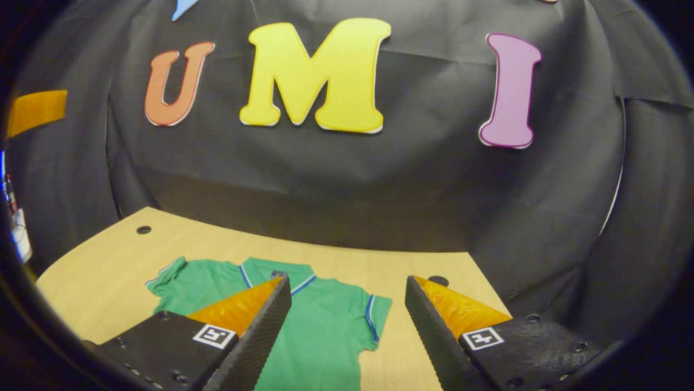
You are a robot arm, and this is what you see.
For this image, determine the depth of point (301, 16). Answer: 40.8 centimeters
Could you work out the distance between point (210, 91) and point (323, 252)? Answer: 57.2 centimeters
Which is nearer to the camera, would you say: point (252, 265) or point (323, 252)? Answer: Point (252, 265)
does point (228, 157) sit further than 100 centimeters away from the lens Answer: Nope
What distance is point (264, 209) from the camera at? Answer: 58.9 centimeters
